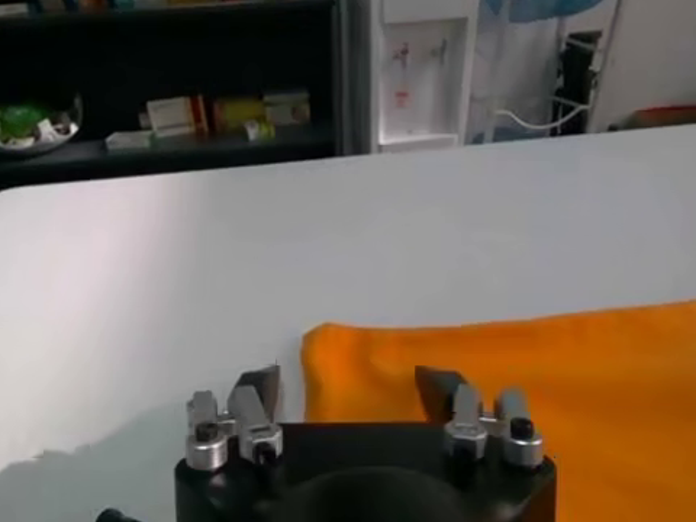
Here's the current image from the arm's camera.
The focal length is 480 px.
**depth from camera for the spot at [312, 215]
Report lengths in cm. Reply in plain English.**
The camera is separated from the spot at [312, 215] by 36.7 cm.

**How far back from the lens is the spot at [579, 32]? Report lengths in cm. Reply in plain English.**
The depth of the spot at [579, 32] is 164.9 cm.

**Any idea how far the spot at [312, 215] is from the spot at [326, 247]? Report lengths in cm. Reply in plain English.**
The 3D distance between the spot at [312, 215] and the spot at [326, 247] comes to 4.6 cm.

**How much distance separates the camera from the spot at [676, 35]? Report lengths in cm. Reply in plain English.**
The spot at [676, 35] lies at roughly 176.2 cm from the camera.

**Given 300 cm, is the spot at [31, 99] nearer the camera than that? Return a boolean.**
True

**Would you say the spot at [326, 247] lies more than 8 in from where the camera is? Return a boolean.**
True

